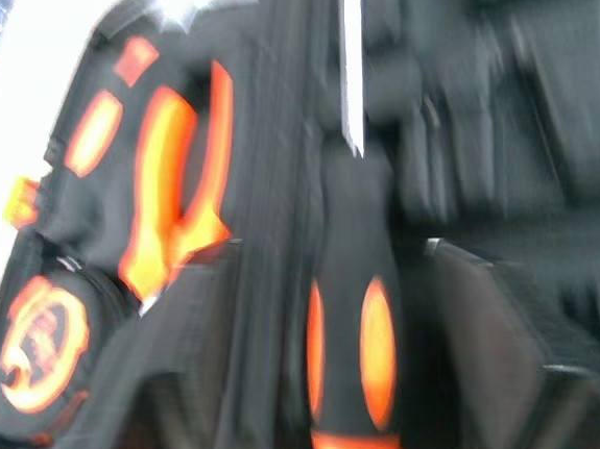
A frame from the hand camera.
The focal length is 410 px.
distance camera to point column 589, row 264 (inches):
3.3
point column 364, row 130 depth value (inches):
4.6
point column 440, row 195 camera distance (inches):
4.0
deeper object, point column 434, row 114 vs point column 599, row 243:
point column 434, row 114
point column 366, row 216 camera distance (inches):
4.2
